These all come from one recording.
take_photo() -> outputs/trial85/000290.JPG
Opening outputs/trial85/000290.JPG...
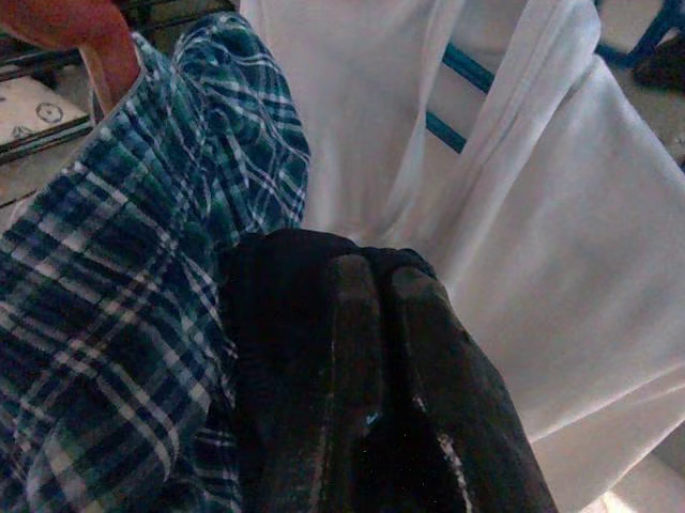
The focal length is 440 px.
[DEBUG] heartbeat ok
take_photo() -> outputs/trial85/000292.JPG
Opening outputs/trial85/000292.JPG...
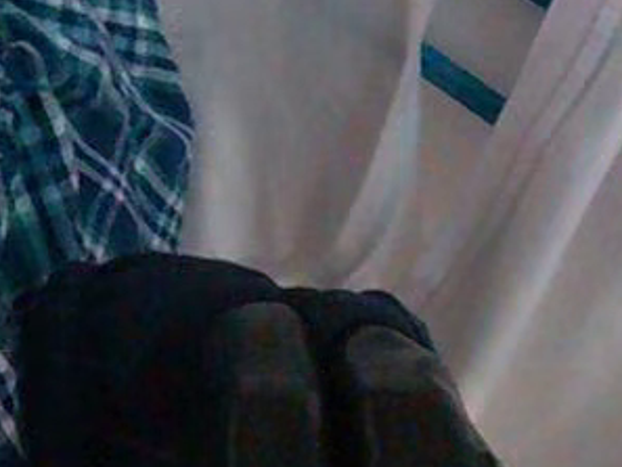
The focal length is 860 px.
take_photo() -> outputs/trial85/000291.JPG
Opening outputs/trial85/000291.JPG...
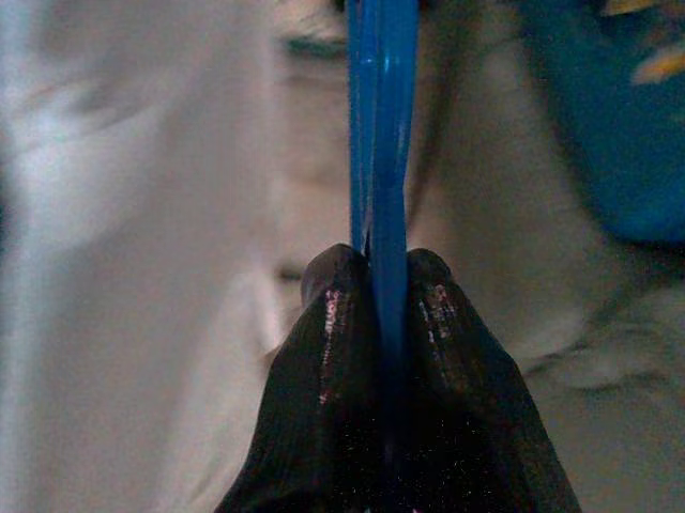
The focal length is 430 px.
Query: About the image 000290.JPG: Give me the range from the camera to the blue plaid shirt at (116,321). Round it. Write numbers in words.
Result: four inches
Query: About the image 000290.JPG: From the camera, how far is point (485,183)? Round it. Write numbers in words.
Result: ten inches
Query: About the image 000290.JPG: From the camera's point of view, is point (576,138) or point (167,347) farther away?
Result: point (576,138)
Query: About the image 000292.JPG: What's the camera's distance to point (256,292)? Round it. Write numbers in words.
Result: four inches
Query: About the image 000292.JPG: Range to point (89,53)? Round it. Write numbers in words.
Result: seven inches
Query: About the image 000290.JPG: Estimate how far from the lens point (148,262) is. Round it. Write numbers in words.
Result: four inches
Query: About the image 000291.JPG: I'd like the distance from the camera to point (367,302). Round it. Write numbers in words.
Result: three inches
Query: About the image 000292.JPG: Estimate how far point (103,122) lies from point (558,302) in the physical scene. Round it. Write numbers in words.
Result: six inches
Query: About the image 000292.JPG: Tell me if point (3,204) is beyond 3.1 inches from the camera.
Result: yep
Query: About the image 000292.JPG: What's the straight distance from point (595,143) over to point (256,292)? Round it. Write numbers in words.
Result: six inches
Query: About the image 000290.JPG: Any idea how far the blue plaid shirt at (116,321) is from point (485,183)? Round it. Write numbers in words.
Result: eight inches
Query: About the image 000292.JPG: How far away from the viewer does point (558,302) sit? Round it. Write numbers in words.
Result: ten inches
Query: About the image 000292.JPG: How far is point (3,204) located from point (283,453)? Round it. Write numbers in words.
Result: three inches
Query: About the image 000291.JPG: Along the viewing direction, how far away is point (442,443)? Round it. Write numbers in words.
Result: two inches
